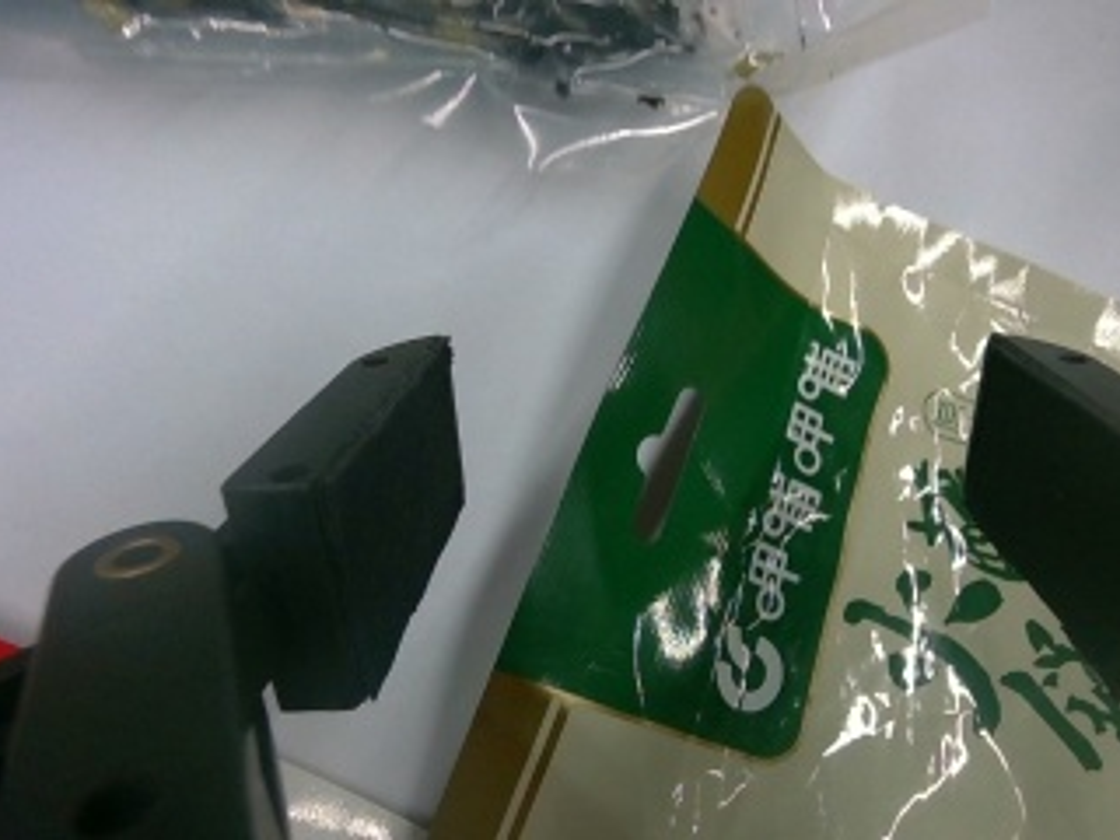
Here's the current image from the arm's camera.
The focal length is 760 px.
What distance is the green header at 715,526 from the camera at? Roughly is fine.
0.12 m.

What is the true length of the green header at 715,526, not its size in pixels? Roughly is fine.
0.07 m.

